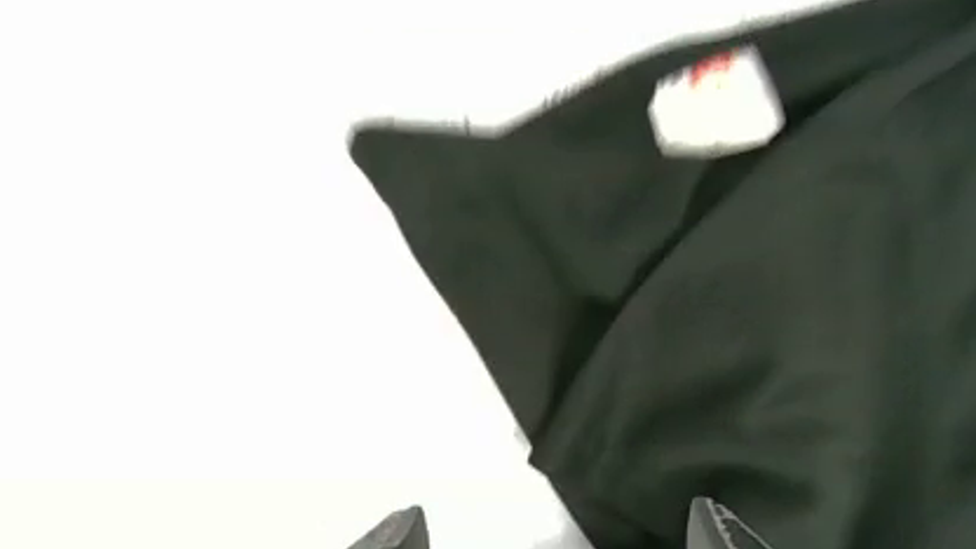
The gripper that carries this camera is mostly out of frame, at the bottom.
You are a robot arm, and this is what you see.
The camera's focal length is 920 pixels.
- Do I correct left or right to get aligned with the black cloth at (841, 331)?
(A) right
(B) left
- A
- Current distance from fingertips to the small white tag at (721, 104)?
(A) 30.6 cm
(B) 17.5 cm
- B
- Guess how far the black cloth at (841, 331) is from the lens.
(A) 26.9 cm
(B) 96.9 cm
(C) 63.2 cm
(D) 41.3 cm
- A
